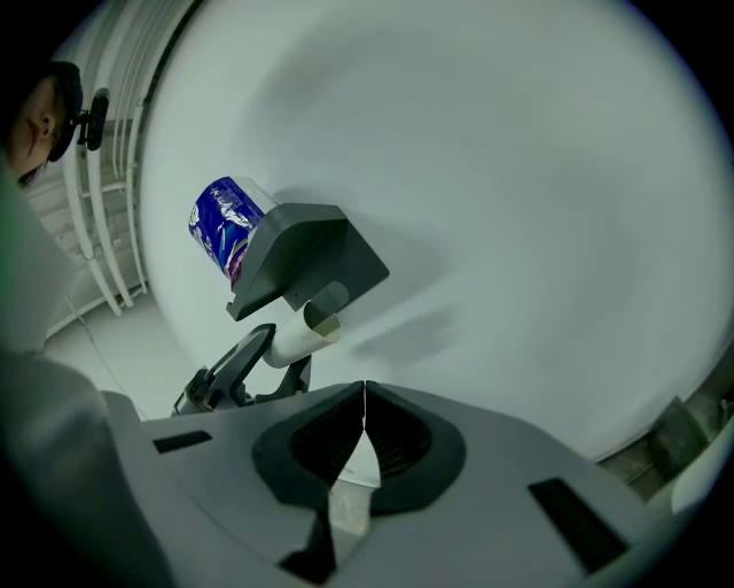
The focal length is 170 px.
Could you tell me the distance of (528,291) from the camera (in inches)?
5.61

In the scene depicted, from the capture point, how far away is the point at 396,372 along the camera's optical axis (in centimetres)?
25.2

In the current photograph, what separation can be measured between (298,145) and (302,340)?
223mm

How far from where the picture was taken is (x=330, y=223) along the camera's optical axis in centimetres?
17.0

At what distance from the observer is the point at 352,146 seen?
14.7 centimetres

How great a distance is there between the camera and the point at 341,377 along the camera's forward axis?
0.307 m

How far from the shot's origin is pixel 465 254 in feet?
0.509

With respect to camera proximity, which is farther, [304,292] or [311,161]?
[304,292]

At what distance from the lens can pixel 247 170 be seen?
201mm

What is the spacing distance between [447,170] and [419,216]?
5.1 cm

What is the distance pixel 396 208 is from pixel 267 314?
29.7 cm

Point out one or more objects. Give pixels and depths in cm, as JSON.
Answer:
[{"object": "holder", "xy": [304, 258], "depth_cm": 22.1}]

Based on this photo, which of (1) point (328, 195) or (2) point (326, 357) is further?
(2) point (326, 357)

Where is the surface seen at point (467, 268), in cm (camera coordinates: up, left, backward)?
(2.6, -10.1, -16.0)

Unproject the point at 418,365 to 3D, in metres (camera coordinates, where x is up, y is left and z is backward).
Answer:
(-0.101, -0.072, -0.232)

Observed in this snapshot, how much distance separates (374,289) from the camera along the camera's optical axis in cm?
20.8

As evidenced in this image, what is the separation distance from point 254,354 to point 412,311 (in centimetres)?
18.2
